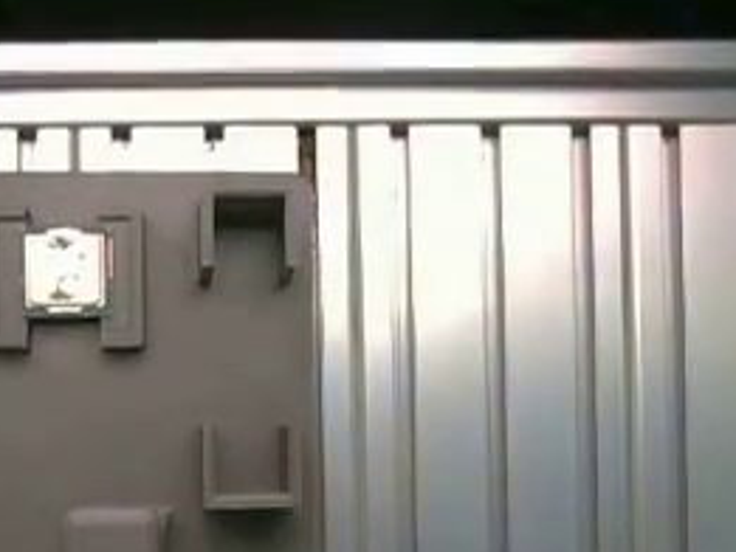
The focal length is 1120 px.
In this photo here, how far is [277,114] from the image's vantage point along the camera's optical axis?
0.492 m

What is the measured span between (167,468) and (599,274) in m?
0.205

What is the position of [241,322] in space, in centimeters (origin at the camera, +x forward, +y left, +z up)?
(46.9, 5.4, -2.0)

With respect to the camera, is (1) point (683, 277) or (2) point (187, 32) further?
(2) point (187, 32)

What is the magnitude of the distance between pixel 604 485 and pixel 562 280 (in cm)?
9.1

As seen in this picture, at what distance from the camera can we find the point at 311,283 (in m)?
0.479

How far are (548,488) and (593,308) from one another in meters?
0.081

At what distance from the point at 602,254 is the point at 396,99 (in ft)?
0.367

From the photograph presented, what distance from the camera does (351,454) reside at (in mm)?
476

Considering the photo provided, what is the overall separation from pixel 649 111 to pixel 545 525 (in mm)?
186

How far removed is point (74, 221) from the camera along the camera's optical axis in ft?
1.504

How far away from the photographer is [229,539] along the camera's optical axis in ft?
1.495

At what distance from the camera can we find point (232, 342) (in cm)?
46.7

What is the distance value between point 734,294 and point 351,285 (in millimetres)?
169

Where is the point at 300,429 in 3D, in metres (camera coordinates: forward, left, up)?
(0.463, 0.028, -0.064)

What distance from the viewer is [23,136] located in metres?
0.480

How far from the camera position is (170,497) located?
1.489ft

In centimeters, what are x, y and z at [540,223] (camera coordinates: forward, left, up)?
(50.3, -7.3, 2.1)

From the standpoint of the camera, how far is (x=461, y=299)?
0.493m
